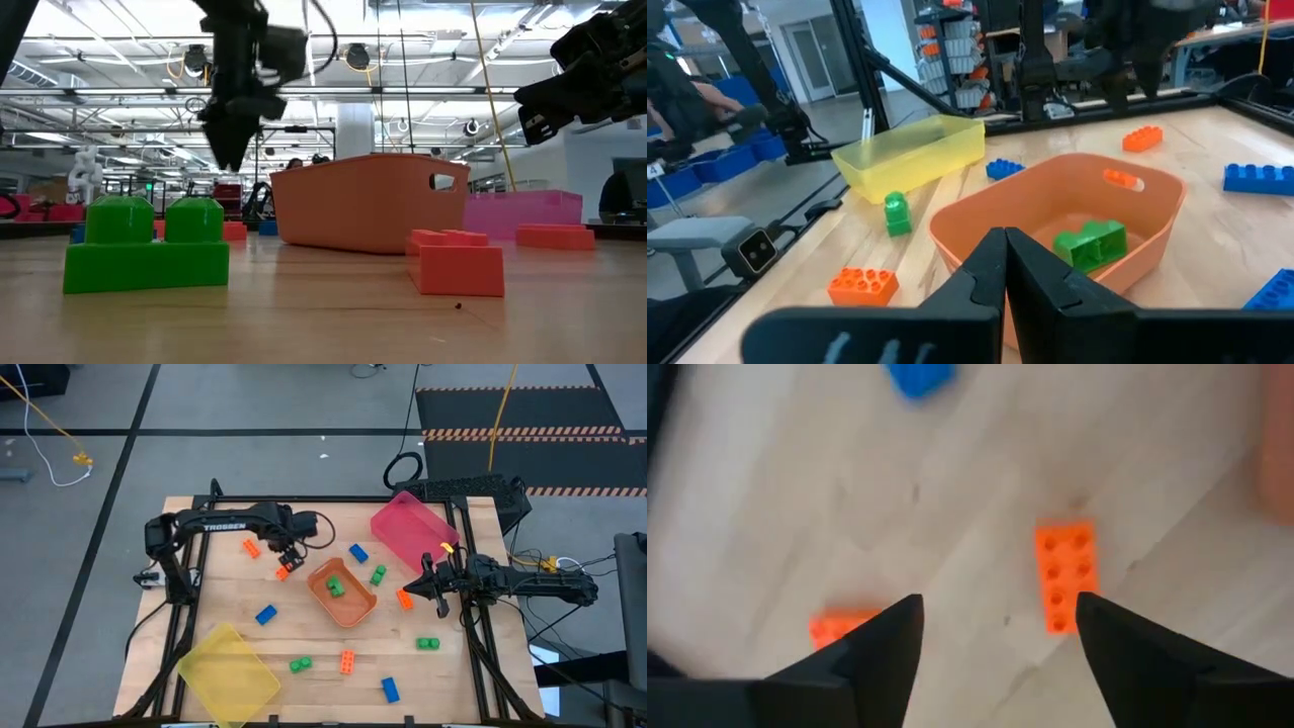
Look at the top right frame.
From the jaws, how far left or right is the green block @ (x=1090, y=245)? Roughly is fine. 10 centimeters right
For this image, determine the depth of the green block @ (x=1090, y=245). Roughly is fine. 30 centimeters
